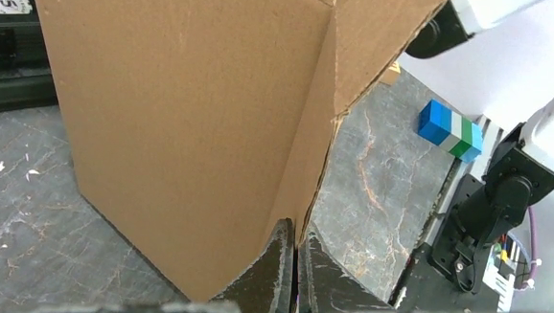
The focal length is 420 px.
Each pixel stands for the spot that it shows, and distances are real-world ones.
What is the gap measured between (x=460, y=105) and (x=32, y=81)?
0.683 m

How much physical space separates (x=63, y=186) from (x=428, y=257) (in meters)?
0.391

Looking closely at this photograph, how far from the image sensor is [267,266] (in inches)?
3.80

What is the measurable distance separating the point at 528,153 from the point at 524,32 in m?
0.330

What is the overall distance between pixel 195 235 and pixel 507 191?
351 mm

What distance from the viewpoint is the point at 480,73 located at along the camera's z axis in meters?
0.718

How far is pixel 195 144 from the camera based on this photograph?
208 mm

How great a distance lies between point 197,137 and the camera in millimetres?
203

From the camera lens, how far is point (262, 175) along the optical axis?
18.5cm

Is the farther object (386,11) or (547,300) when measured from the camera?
(547,300)

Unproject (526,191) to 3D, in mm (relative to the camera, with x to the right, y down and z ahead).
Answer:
(268, 38, 424)

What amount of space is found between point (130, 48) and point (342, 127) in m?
0.402

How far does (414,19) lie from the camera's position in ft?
0.383

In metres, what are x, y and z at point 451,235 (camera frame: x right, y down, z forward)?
(0.219, 0.100, 0.501)

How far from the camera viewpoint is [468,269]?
476mm

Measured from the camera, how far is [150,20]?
0.183 m

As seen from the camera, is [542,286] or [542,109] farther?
[542,286]

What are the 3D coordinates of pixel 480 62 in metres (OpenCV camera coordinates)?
(0.356, -0.164, 0.708)

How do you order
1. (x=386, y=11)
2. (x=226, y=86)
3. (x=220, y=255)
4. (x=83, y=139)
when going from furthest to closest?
(x=83, y=139), (x=220, y=255), (x=226, y=86), (x=386, y=11)

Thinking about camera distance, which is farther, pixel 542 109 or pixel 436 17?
pixel 542 109

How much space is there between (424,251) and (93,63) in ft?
1.323

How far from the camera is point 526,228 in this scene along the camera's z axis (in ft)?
1.917

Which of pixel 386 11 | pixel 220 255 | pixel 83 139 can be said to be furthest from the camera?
pixel 83 139
